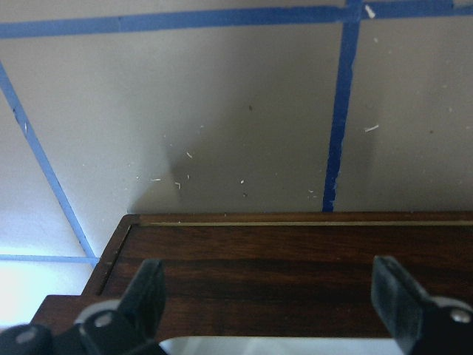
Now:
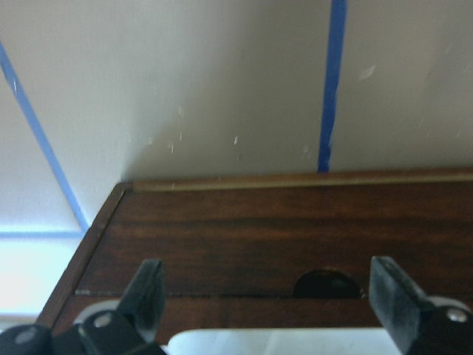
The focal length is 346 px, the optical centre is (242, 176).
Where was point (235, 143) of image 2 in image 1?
[241, 183]
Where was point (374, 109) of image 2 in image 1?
[379, 156]
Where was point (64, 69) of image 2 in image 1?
[75, 111]
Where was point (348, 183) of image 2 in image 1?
[352, 223]
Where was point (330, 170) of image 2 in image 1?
[334, 209]
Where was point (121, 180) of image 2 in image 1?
[128, 213]
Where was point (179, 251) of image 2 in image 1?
[187, 295]
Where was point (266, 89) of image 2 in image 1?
[274, 135]
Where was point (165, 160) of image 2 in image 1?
[171, 195]
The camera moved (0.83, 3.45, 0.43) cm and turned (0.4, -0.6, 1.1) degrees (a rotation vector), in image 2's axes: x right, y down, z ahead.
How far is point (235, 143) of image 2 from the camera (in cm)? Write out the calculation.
Same point in image 1: (241, 183)
Lens distortion: small
Without the rotation = (241, 183) rotated by (-0.4, 0.6, -1.1) degrees = (245, 185)
Shift in y = 185 - 143 = 42 px
Pixels from centre = 185 - 176 = 9 px
Depth = (focal length * move down - pixels from centre * move ahead) / shift = (346 * 3.45 - 9 * 0.43) / 42 = (1193.7 - 3.87) / 42 = 1189.83 / 42 = 28.3 cm
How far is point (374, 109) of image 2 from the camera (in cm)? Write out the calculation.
Same point in image 1: (379, 156)
Lens distortion: small
Without the rotation = (379, 156) rotated by (-0.4, 0.6, -1.1) degrees = (383, 156)
Shift in y = 156 - 109 = 47 px
Pixels from centre = 156 - 176 = -20 px
Depth = (focal length * move down - pixels from centre * move ahead) / shift = (346 * 3.45 - (-20) * 0.43) / 47 = (1193.7 - (-8.6)) / 47 = 1202.3 / 47 = 25.6 cm
